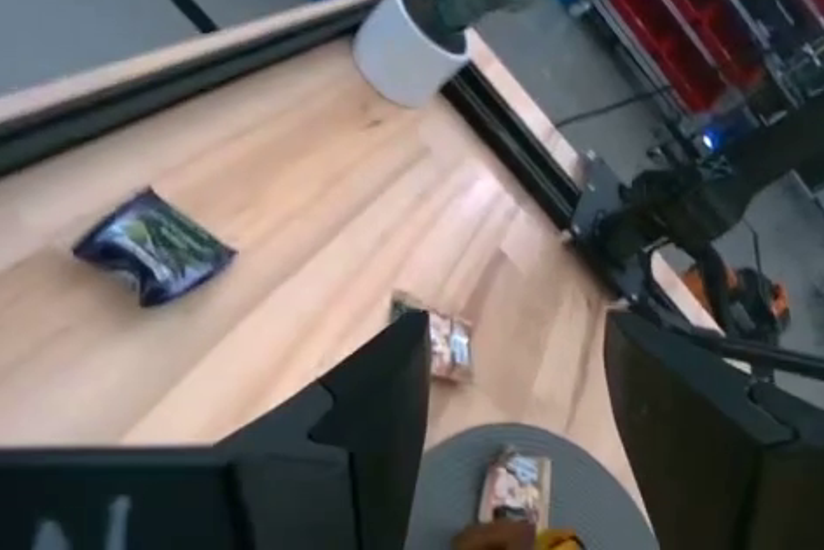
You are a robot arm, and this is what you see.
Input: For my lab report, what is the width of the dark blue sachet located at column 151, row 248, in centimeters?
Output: 6.1cm.
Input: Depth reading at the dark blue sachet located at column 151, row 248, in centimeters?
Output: 30.4cm.
